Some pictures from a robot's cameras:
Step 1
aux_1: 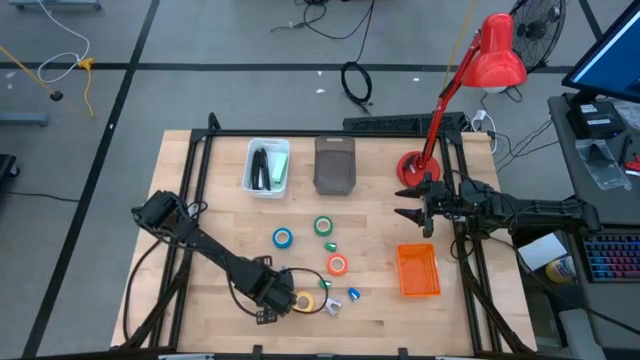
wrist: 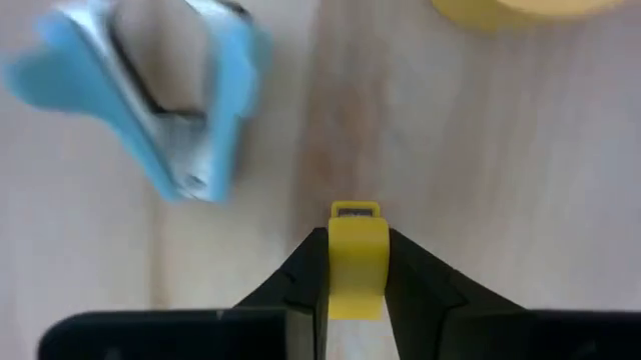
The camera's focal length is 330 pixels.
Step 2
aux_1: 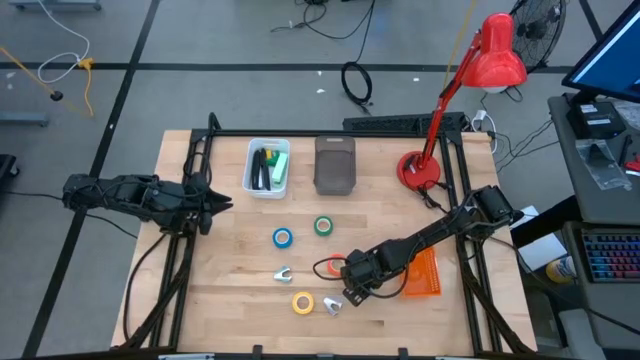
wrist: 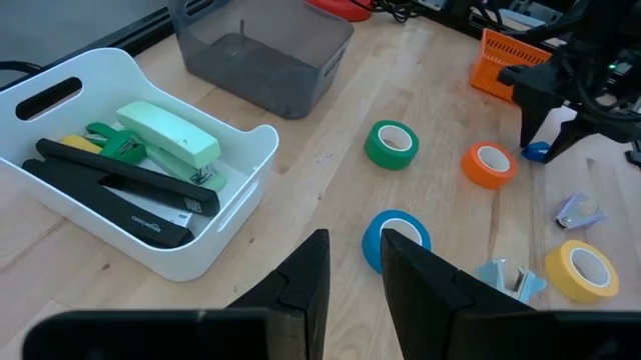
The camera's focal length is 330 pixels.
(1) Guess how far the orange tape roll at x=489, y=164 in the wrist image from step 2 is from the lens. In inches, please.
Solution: 16.3 inches
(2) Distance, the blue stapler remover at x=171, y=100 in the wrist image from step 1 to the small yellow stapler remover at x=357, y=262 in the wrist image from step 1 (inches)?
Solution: 2.9 inches
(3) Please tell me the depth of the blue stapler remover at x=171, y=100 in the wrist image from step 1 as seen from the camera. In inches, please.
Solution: 3.8 inches
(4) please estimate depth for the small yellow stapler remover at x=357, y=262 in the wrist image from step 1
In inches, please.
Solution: 3.5 inches
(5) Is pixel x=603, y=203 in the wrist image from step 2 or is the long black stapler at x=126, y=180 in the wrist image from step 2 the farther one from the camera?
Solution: Pixel x=603, y=203 in the wrist image from step 2
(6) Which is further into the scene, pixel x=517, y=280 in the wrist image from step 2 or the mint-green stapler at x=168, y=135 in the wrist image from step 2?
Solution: Pixel x=517, y=280 in the wrist image from step 2
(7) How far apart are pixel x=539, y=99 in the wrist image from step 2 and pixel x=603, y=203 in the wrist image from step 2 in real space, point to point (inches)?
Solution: 7.8 inches
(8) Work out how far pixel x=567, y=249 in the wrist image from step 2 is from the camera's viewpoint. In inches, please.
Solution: 13.4 inches
